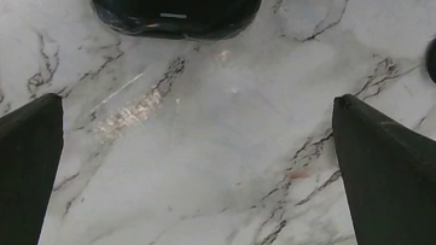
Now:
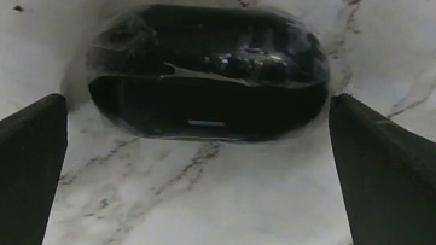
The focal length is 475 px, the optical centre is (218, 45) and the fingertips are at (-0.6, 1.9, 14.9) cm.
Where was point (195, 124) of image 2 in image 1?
[165, 17]
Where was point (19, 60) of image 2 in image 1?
out of view
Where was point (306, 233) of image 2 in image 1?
[257, 147]
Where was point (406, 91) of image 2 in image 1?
[324, 13]
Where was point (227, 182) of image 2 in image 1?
[192, 96]
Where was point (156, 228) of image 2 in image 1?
[134, 141]
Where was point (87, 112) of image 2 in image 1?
[83, 31]
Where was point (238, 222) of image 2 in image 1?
[202, 135]
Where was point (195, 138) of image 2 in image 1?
[165, 33]
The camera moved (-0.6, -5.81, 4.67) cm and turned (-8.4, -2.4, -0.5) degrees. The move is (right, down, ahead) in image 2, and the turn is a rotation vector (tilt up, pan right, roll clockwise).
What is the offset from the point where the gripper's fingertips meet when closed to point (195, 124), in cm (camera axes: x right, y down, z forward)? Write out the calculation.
In image 1: (165, 17)
Lens distortion: small
Without the rotation = (165, 17) rotated by (8.4, 2.4, 0.5) degrees = (185, -54)
Shift in y = -54 - 124 = -178 px
Pixels from centre = -54 - 45 = -99 px
Depth = (focal length * move down - pixels from centre * move ahead) / shift = (475 * (-5.81) - (-99) * 4.67) / (-178) = (-2759.75 - (-462.33)) / (-178) = -2297.42 / (-178) = 12.9 cm
Right of the camera = (x - centre x) * depth / focal length = (195 - 218) * 12.9 / 475 = -0.6 cm
Down from the camera = (y - centre y) * depth / focal length = (124 - 45) * 12.9 / 475 = 2.1 cm
Offset = (right, down, depth) - fingertips = (-0.6, 2.1, 12.9) - (-0.6, 1.9, 14.9) = (0.0, 0.2, -2.0) cm
Between the fingers? maybe
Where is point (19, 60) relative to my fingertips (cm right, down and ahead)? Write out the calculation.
In image 1: out of view, so can't triangulate
Estimated depth ~ 14.5 cm
Right of the camera = (x - centre x) * depth / focal length = (19 - 218) * 14.5 / 475 = -6.1 cm
Down from the camera = (y - centre y) * depth / focal length = (60 - 45) * 14.5 / 475 = 0.5 cm
Offset = (right, down, depth) - fingertips = (-6.1, 0.5, 14.5) - (-0.6, 1.9, 14.9) = (-5.5, -1.4, -0.4) cm
Between the fingers? no
